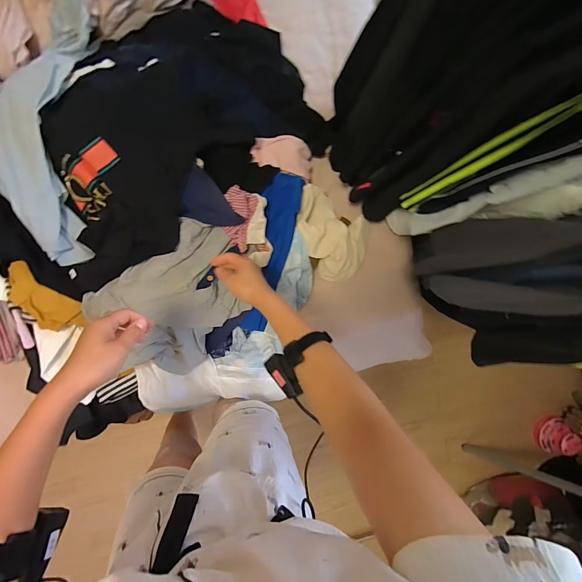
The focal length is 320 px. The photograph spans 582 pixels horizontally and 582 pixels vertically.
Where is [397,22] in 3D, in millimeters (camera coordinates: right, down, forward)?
(162, -409, 483)

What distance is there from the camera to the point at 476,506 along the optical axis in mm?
1447

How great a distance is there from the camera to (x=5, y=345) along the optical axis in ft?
2.416

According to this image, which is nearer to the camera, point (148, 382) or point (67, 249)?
point (67, 249)

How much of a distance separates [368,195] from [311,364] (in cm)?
51.0

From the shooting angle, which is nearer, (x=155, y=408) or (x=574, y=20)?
(x=574, y=20)

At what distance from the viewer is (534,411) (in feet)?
5.291

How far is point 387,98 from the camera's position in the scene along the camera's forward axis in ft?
1.835

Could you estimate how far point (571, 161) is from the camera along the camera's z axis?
14.63 inches

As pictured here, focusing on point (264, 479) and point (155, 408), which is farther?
point (155, 408)

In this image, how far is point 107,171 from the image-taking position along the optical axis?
597 millimetres

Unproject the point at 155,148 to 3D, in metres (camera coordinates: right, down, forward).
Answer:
(-0.253, -0.267, 0.593)

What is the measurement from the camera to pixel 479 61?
40.6 centimetres

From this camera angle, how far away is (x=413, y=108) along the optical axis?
1.717 feet

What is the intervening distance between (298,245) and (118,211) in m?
0.384

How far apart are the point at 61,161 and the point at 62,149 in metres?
0.021

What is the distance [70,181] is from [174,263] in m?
0.246

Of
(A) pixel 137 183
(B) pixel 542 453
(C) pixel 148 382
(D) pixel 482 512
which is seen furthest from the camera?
(B) pixel 542 453

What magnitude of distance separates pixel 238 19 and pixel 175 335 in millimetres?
778

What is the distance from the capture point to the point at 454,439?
5.020 feet

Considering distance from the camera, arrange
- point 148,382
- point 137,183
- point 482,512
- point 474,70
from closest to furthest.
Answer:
1. point 474,70
2. point 137,183
3. point 148,382
4. point 482,512

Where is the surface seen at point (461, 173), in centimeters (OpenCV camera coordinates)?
(27.7, -19.1, 51.6)

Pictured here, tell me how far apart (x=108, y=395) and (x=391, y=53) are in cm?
91.7
